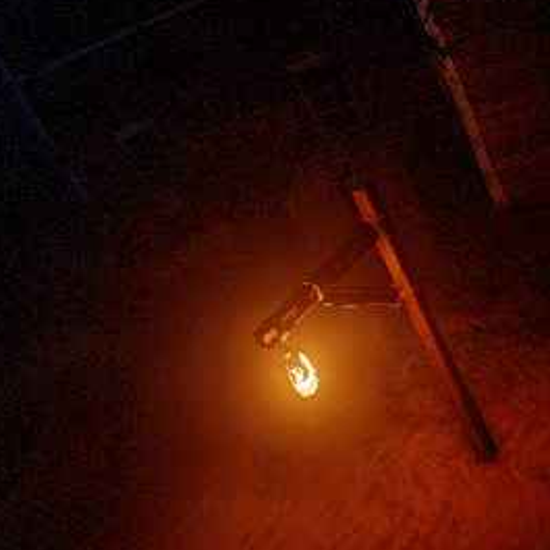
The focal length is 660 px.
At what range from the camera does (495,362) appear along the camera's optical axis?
8.33m

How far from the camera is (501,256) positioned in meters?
9.86

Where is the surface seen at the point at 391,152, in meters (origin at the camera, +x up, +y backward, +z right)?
(1.95, -10.23, 1.85)

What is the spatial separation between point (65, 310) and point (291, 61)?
26.9ft

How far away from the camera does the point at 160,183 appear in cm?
1412

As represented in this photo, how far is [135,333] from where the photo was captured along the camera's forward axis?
12.2 metres

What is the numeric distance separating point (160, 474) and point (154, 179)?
253 inches

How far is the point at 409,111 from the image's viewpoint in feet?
37.0

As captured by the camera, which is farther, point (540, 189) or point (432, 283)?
point (432, 283)

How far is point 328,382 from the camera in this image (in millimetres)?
9560

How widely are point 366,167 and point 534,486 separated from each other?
512 cm

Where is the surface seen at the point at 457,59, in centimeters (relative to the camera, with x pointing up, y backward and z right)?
(264, -767, 225)

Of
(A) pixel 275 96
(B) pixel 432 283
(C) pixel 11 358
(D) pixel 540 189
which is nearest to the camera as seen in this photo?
(D) pixel 540 189

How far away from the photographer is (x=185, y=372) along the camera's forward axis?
1149 cm

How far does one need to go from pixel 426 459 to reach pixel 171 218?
6.41 meters

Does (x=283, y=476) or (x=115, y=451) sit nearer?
(x=283, y=476)

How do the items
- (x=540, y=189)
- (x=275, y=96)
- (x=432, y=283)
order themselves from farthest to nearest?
1. (x=275, y=96)
2. (x=432, y=283)
3. (x=540, y=189)

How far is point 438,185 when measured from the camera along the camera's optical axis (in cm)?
1136

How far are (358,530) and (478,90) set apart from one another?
5.10 m

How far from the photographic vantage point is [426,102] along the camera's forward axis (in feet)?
36.3

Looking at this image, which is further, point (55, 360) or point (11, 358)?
point (11, 358)

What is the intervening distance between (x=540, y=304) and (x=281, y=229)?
20.1ft

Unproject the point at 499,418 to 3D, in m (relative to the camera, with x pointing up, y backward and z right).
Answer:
(-1.51, -7.66, 2.50)
